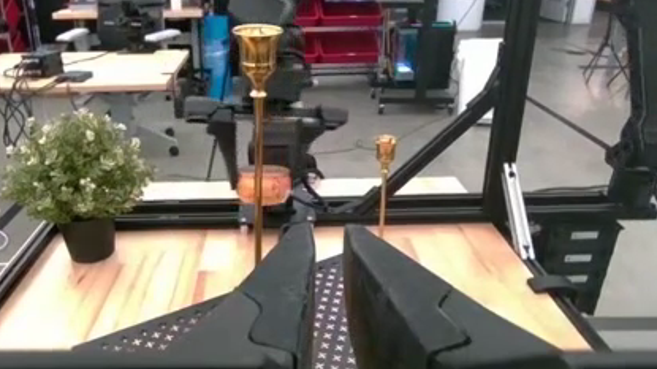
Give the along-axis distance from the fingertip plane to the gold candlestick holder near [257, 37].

The gold candlestick holder near [257, 37]: 40.8 centimetres.

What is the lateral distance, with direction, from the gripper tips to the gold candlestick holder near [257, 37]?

Estimate: 3.8 centimetres to the left.

